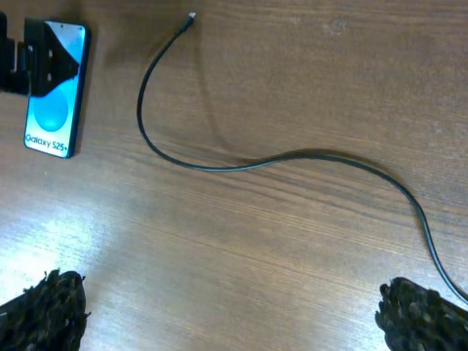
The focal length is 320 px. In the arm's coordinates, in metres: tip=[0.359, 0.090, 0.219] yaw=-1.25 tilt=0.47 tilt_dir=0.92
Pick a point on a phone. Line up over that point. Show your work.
Phone: pixel (51, 131)
Where the gripper would land: (302, 200)
Error right in the image: about -0.305 m
Error up in the image: about 0.073 m
Image right, in the arm's axes = (cos(yaw), sin(yaw)) = (cos(-1.25), sin(-1.25)) = (0.315, -0.949)
Image up, in the arm's axes = (-sin(yaw), cos(yaw)) = (0.949, 0.315)
Move = error right * image right + error up * image up = -0.305 * (0.315, -0.949) + 0.073 * (0.949, 0.315) = (-0.027, 0.312) m
Goal = tip + move = (0.359, 0.090) + (-0.027, 0.312) = (0.332, 0.402) m
Distance to move = sqrt((-0.027)^2 + 0.312^2) = 0.313 m
Already lined up (within 0.02 m)? 0.313 >= 0.02, so no
